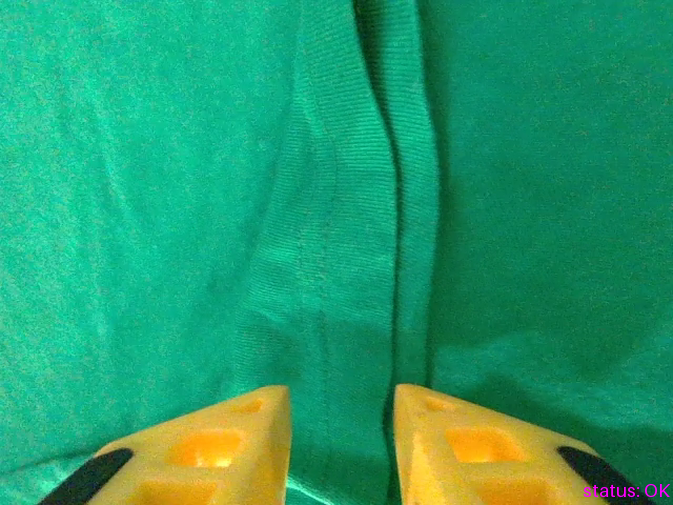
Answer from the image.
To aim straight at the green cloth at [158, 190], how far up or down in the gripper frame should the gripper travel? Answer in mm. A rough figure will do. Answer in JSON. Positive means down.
{"down_mm": -34}
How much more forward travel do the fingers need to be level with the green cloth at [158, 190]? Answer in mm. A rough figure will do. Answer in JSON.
{"result_mm": 52}
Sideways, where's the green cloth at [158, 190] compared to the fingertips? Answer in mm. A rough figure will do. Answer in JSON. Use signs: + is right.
{"right_mm": -56}
